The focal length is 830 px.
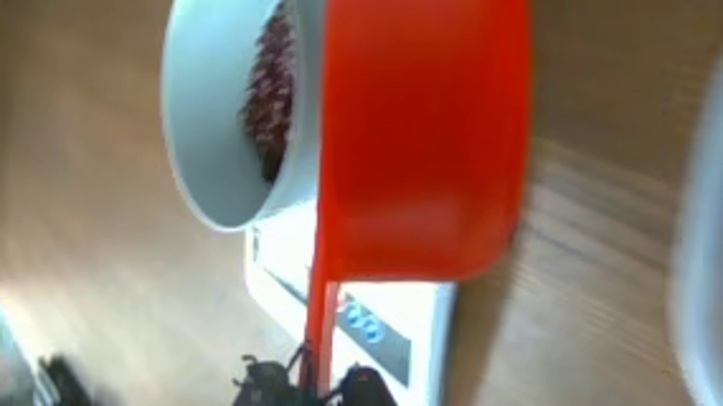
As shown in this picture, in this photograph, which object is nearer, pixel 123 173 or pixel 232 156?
pixel 232 156

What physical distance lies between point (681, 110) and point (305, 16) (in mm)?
128

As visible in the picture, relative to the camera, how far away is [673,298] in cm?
27.2

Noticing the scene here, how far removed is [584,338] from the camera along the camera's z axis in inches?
11.86

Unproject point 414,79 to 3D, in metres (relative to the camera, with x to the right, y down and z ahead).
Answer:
(0.006, -0.015, 0.097)

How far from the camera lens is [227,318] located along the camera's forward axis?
52.9 centimetres

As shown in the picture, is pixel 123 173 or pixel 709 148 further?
pixel 123 173

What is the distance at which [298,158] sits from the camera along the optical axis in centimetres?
29.3

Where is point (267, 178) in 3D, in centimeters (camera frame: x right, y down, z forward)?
(-4.2, -1.1, 37.0)

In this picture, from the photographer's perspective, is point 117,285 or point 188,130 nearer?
point 188,130

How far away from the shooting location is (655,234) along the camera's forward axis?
0.274 m

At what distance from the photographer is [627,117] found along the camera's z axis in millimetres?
279

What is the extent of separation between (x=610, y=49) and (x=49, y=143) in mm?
687

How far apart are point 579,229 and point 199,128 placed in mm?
177

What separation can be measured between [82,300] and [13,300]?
10.28 inches

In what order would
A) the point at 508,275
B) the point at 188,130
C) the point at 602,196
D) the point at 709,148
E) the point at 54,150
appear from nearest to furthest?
1. the point at 709,148
2. the point at 602,196
3. the point at 508,275
4. the point at 188,130
5. the point at 54,150

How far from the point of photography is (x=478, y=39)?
99 millimetres

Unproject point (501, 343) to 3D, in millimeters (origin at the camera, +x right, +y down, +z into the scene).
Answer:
(55, 55, 336)

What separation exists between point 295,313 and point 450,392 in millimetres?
100

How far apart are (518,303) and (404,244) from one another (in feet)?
0.768

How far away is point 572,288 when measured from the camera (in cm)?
30.3

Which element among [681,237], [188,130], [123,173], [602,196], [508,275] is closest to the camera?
[681,237]

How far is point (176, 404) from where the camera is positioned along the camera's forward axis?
1.967 ft
